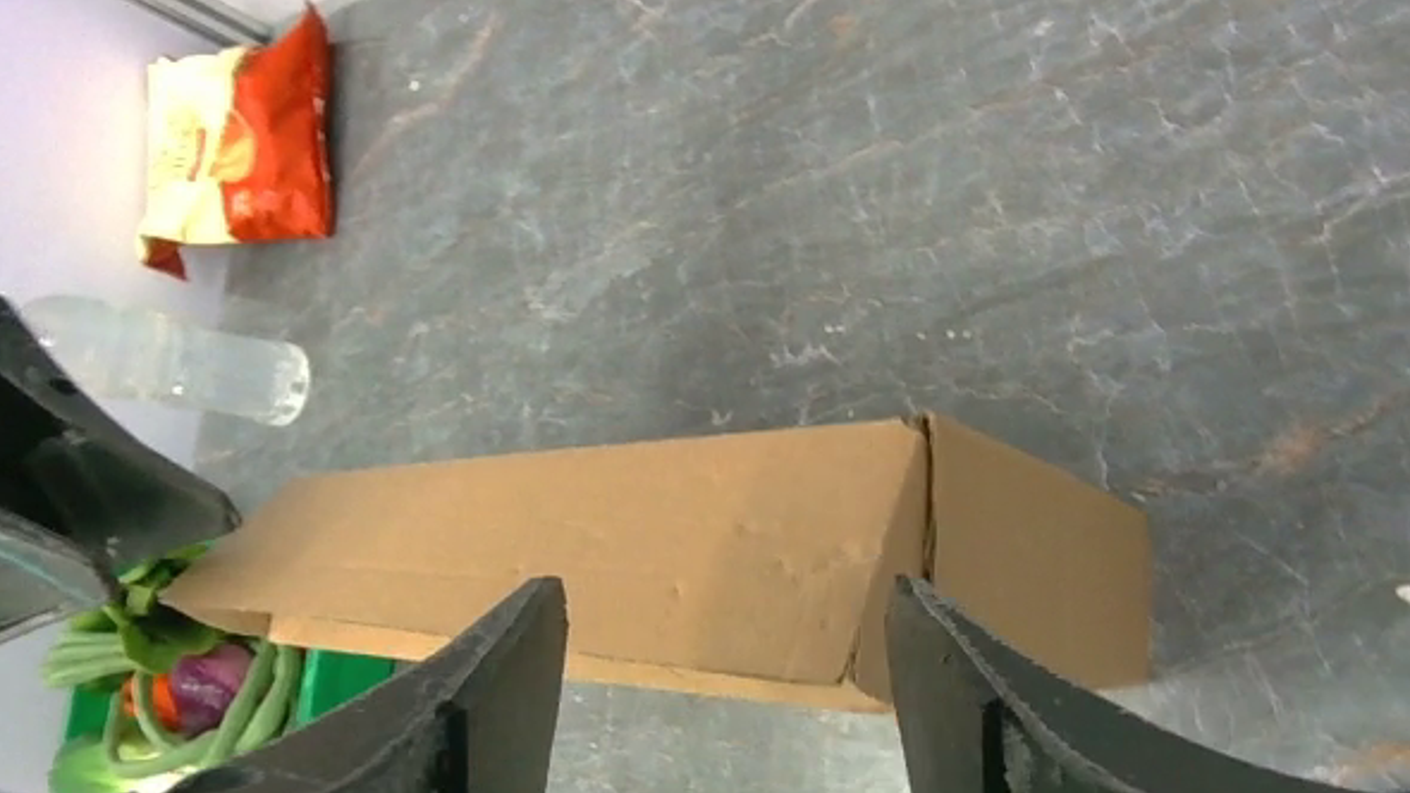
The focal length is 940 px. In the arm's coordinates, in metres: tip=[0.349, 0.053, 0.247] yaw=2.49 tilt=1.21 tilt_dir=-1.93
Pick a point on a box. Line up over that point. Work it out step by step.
Box: pixel (727, 564)
Spot straight below the gripper: (836, 613)
Offset right in the image ~ -0.029 m
Offset up in the image ~ 0.012 m
Image right, in the arm's axes = (cos(yaw), sin(yaw)) = (cos(2.49), sin(2.49)) = (-0.795, 0.606)
Image up, in the arm's axes = (-sin(yaw), cos(yaw)) = (-0.606, -0.795)
Move = offset right * image right + offset up * image up = -0.029 * (-0.795, 0.606) + 0.012 * (-0.606, -0.795) = (0.016, -0.027) m
Target = tip + move = (0.349, 0.053) + (0.016, -0.027) = (0.365, 0.026) m
Length of the move = sqrt(0.016**2 + (-0.027)**2) = 0.031 m
Already lined up (within 0.02 m)? 0.031 >= 0.02, so no
